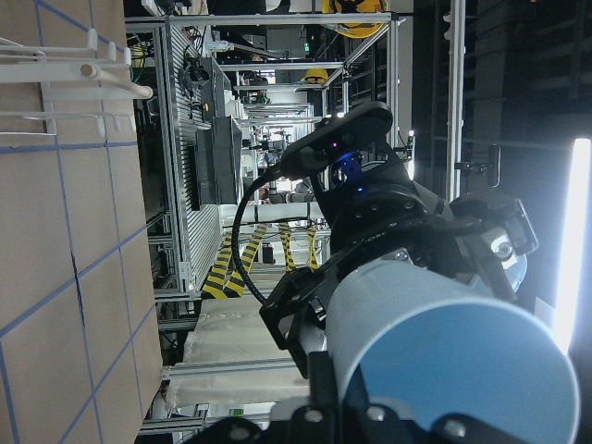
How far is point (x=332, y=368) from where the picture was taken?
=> 144mm
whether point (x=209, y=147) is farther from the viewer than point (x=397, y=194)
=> Yes
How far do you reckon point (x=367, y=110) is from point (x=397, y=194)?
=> 59mm
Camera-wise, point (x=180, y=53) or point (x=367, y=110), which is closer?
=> Point (x=367, y=110)
